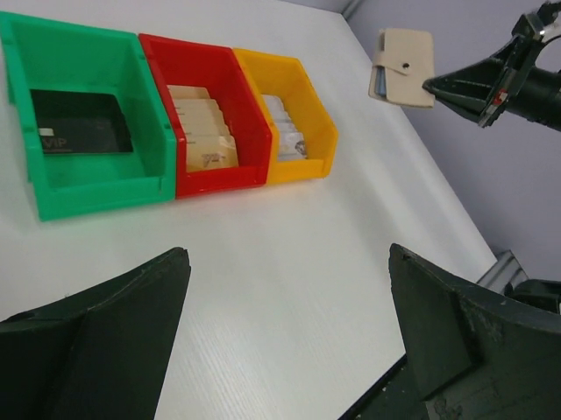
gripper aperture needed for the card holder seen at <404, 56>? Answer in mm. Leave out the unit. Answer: 82
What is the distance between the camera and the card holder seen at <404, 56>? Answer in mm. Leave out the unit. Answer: 443
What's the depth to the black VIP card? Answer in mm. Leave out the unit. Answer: 358
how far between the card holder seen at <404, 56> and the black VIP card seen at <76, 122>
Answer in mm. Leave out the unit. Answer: 401
